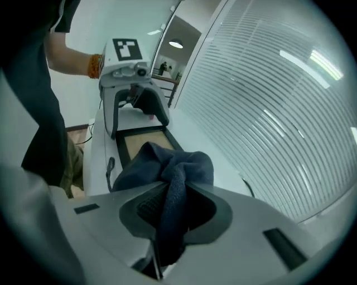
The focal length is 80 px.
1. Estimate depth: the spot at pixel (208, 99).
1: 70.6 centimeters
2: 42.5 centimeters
2
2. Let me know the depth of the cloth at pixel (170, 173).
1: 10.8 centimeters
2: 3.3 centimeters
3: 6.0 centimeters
1
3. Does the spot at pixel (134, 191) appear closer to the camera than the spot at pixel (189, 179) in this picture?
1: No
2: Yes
2
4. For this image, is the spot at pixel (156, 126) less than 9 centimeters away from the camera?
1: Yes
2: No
2
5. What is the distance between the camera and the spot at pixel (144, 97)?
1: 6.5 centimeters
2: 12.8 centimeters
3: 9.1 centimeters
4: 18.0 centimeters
4
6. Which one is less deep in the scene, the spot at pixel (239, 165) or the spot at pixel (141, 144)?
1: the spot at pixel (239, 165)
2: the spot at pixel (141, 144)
2
